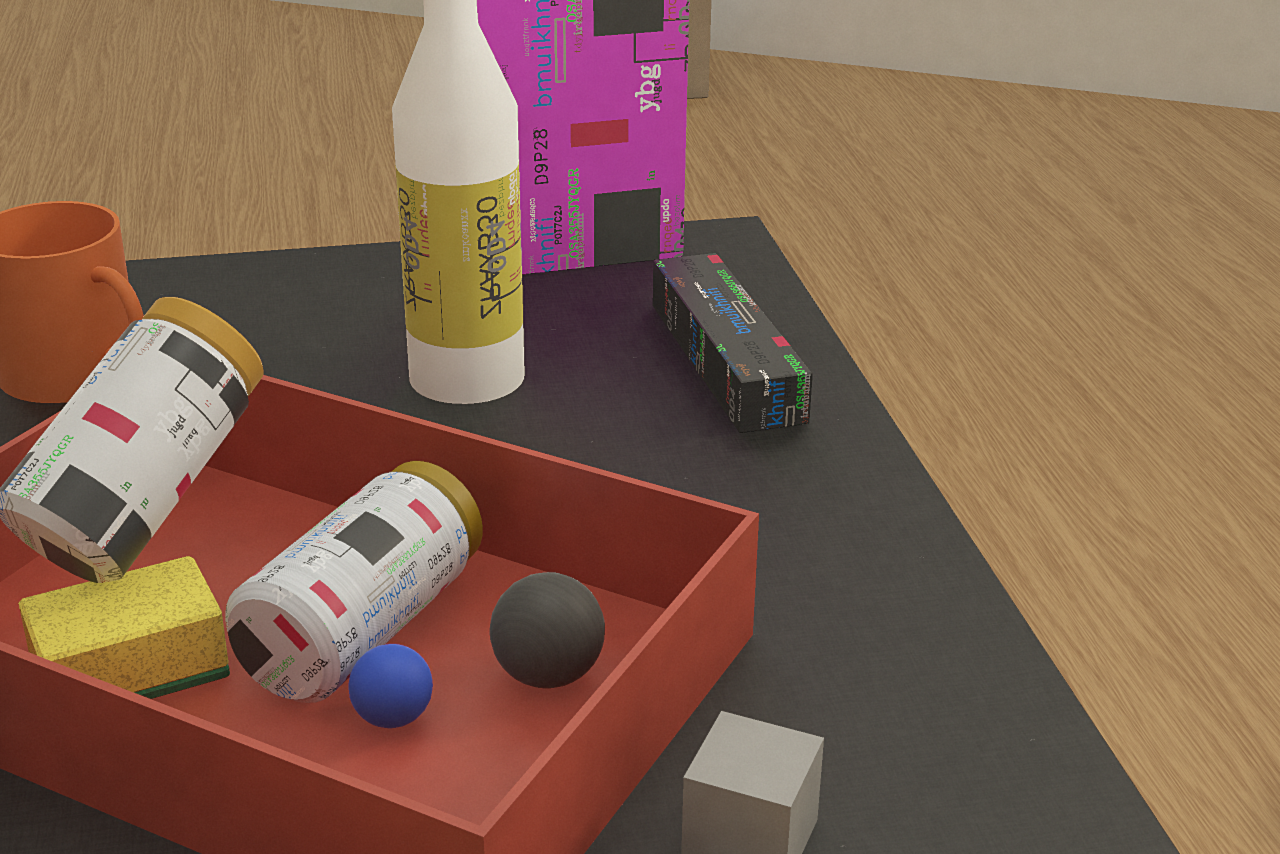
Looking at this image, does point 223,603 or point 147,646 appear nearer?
point 147,646

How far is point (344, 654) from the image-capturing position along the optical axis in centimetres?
81.2

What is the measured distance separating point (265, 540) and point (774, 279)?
47.3 cm

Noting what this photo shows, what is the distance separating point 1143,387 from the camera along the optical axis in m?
2.842

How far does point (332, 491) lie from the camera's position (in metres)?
0.994

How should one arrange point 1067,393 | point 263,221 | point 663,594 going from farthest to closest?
point 263,221 → point 1067,393 → point 663,594

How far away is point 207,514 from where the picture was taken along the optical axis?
3.245 feet

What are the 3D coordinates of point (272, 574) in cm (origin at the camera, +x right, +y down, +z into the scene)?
(-17.4, 7.0, 81.6)

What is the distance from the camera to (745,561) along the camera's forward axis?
86.1 centimetres

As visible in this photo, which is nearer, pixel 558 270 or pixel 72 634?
pixel 72 634

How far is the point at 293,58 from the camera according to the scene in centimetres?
429.3

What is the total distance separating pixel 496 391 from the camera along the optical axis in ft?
3.657

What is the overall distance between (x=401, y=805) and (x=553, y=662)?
161 mm

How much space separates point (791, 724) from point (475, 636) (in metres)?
0.171

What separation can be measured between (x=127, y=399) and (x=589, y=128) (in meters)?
0.499

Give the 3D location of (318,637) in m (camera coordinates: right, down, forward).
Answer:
(-0.150, 0.098, 0.803)

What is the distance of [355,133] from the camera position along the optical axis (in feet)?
12.589
